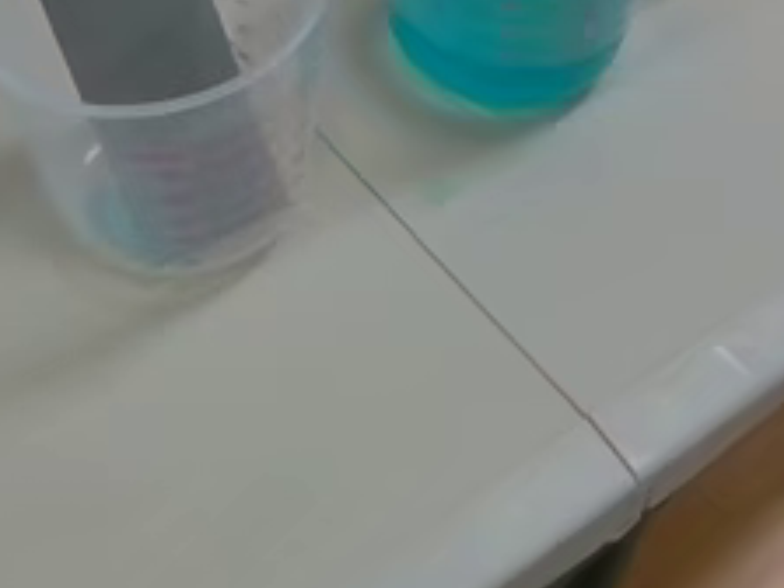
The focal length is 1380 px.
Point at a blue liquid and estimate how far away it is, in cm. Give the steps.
Location: (509, 5)
Edge pixels: (390, 12), (628, 12)
Span in the image = 628 − 390 = 238 px
True span ≈ 7.4 cm
Distance = focal length × true span ÷ span in the image = 1380 × 7.4 ÷ 238 = 42.9 cm
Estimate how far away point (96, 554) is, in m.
0.34
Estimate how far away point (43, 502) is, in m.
0.35
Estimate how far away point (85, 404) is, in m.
0.37
